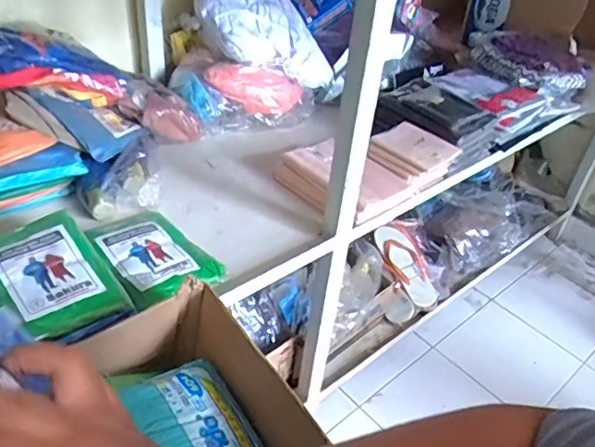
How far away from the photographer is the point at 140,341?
65.3 cm

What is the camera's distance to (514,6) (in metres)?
1.624

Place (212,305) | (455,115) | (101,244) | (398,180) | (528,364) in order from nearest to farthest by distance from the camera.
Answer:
(212,305) → (101,244) → (398,180) → (455,115) → (528,364)

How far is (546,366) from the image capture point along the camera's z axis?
1570 millimetres

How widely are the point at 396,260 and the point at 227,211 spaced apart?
675 mm

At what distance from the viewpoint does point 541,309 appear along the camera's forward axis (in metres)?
1.739

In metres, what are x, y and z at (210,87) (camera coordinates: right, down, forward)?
(-0.180, -0.280, 1.125)

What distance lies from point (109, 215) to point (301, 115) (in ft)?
1.721

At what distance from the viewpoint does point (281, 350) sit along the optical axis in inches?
44.22

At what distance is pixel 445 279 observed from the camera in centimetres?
151.8

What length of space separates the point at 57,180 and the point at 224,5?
0.494 m

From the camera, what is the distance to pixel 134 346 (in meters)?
0.650

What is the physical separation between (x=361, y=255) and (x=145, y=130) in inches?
24.36

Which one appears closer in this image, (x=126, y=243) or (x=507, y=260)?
(x=126, y=243)

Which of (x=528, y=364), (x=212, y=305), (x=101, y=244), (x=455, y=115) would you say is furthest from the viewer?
(x=528, y=364)

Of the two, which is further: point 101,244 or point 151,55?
point 151,55

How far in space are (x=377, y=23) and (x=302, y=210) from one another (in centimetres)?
36.4

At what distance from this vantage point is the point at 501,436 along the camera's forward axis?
31.8 cm

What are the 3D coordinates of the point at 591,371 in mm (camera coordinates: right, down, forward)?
(851, 427, 1551)

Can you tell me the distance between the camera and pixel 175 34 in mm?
1200

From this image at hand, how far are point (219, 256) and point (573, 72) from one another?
98.9 centimetres

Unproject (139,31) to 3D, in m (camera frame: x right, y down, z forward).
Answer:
(-0.333, -0.401, 1.148)

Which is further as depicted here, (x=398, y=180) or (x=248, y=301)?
(x=248, y=301)
